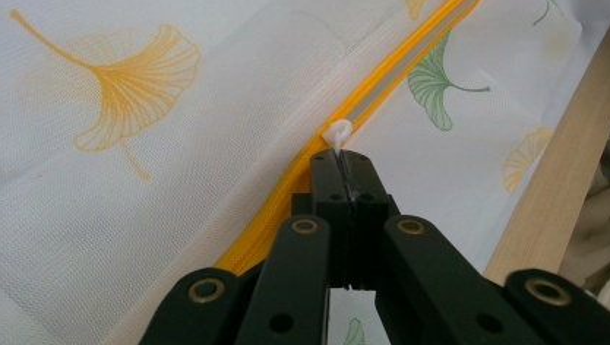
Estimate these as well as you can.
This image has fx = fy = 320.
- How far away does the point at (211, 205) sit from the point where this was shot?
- Roughly 10.3 cm.
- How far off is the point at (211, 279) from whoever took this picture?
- Approximately 6.2 cm.
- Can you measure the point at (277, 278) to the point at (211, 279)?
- I'd say 1.4 cm.
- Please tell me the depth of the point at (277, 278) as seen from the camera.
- Estimated at 5.8 cm.
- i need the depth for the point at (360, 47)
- That's 16.2 cm.
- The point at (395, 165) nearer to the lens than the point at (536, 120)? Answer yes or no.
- yes
